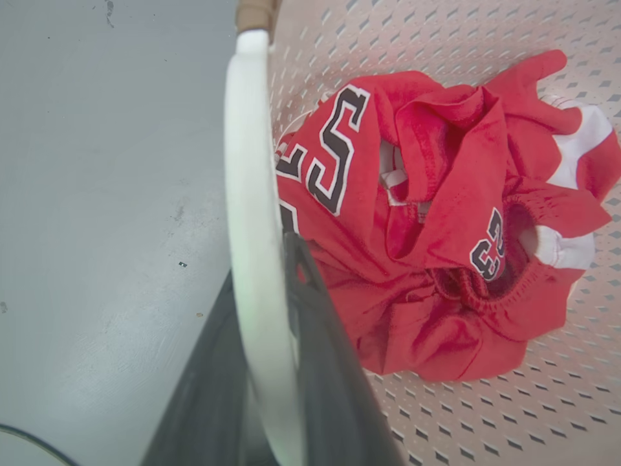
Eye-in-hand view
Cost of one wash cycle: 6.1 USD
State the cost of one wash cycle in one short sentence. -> One wash cycle costs 6.1 USD.
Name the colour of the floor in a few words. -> grey
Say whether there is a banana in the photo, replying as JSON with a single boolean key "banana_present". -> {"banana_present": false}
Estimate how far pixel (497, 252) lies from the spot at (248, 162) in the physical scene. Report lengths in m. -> 0.183 m
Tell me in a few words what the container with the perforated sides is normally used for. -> holding laundry
